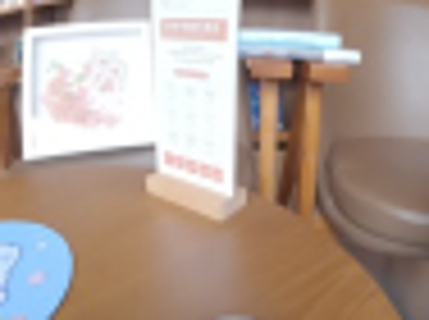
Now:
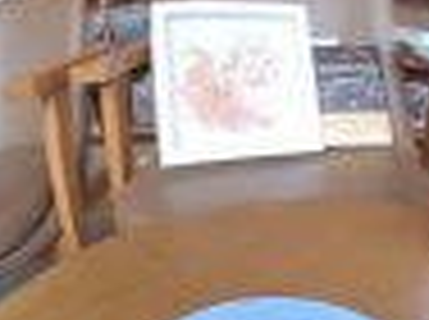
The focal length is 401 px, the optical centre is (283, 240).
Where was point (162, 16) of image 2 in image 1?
[30, 39]
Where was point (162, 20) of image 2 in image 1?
[30, 43]
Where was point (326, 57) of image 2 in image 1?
hidden
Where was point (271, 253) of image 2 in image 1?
[27, 200]
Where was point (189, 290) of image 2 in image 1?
out of view
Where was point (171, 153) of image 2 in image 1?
[30, 149]
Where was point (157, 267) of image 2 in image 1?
out of view
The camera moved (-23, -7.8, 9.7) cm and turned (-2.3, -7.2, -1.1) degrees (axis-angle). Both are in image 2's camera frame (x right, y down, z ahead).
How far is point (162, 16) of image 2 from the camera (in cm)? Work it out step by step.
Same point in image 1: (30, 39)
Lens distortion: too large to triangulate
Depth ≈ 57.4 cm
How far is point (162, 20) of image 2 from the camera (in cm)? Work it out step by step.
Same point in image 1: (30, 43)
Lens distortion: too large to triangulate
Depth ≈ 57.8 cm
